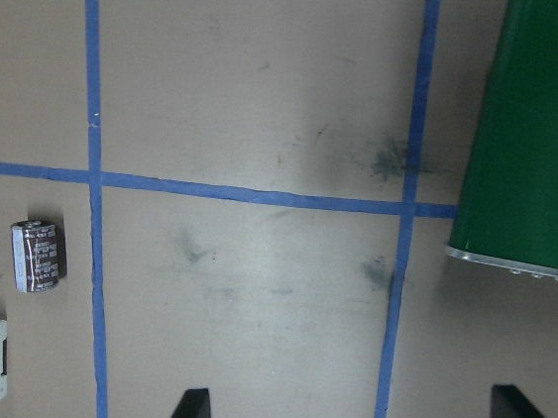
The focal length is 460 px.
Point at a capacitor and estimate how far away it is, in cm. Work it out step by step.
Location: (39, 255)
Edges: (33, 221), (38, 291)
Apparent size = √((38 - 33)² + (291 - 221)²) = 70 px
Real size ≈ 5.4 cm
Distance = focal length × real size / apparent size = 460 × 5.4 / 70 = 35.5 cm
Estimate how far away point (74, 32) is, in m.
0.334
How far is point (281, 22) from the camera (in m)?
0.325
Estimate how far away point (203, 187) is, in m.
0.354
